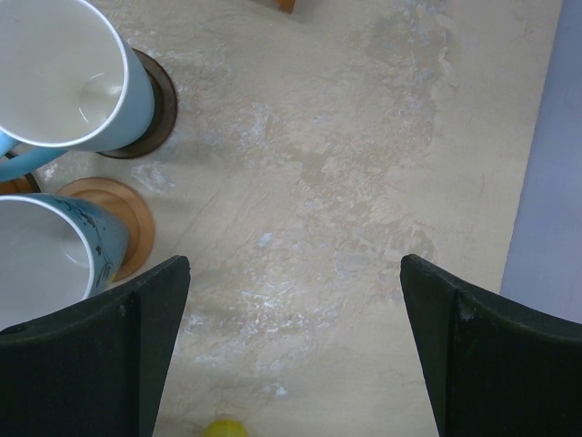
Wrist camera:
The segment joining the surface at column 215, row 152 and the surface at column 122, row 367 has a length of 0.241 m.
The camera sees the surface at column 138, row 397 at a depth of 0.102 m.
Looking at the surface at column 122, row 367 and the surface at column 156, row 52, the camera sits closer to the surface at column 122, row 367.
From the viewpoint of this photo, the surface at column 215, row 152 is 0.311 m away.
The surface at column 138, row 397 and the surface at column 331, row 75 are 0.292 m apart.
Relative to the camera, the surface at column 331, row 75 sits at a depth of 0.317 m.
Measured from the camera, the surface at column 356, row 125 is 0.326 m away.
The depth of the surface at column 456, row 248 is 0.354 m.
